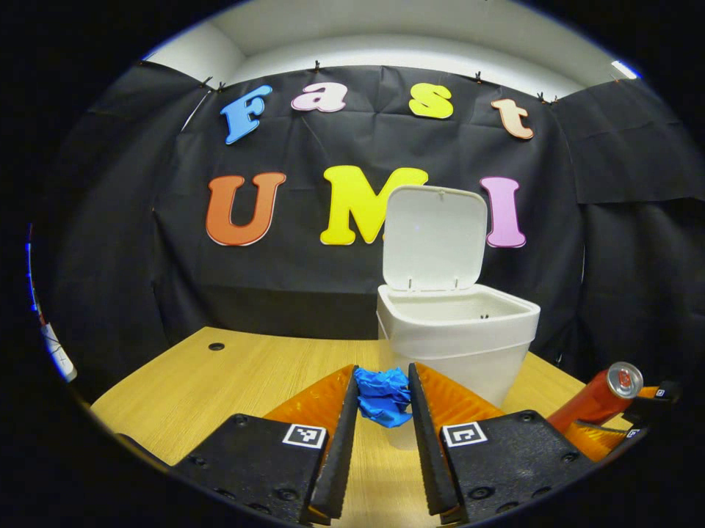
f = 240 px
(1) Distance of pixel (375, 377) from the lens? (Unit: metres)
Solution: approximately 0.13 meters
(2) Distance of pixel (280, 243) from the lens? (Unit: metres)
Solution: approximately 0.71 meters
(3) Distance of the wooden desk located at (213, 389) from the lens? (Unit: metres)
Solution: approximately 0.41 meters
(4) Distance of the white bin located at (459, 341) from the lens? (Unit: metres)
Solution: approximately 0.21 meters
